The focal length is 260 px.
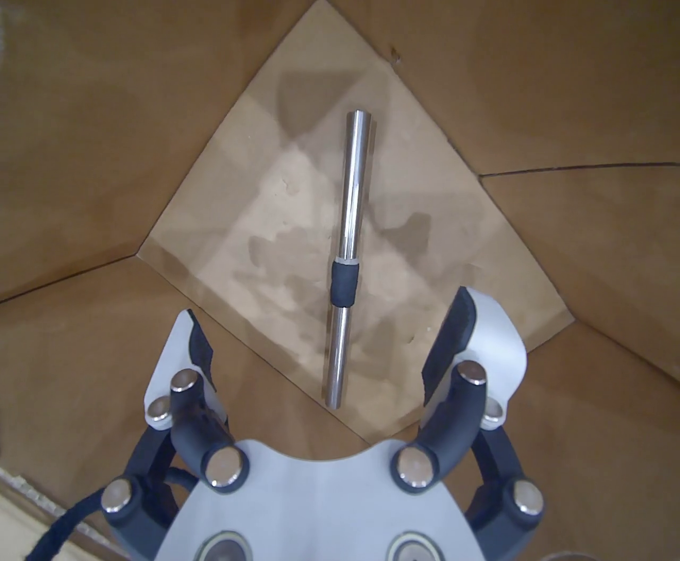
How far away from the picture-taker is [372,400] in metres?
0.237

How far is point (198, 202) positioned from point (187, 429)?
167mm

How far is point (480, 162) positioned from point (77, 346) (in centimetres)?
25.2

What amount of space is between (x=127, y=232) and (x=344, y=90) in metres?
0.174

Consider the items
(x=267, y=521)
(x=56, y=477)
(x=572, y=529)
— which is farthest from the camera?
(x=572, y=529)

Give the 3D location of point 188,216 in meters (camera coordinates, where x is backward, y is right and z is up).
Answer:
(-0.193, -0.108, 0.051)

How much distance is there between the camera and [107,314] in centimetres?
15.6

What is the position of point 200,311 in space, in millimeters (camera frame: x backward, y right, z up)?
(-213, -109, -24)

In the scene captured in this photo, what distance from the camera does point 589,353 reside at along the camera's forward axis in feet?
0.598

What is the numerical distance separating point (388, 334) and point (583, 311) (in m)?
0.148

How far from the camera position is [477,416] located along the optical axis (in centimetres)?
6.5

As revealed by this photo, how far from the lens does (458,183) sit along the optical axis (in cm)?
16.7

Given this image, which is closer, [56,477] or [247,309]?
[56,477]

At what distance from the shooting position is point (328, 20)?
143mm

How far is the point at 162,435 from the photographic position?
0.254 feet

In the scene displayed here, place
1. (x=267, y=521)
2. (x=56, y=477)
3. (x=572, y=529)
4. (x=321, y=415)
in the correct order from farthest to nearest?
(x=321, y=415) > (x=572, y=529) > (x=56, y=477) > (x=267, y=521)

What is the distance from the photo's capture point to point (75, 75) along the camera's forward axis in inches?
3.04

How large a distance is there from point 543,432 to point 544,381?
0.039 meters

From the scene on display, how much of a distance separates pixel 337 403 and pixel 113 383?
6.44 inches

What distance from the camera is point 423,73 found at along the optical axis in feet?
0.411

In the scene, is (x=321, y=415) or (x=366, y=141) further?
(x=321, y=415)

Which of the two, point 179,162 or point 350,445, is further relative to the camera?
point 350,445

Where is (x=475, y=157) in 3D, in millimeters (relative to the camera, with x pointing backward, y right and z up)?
(-149, 88, 76)
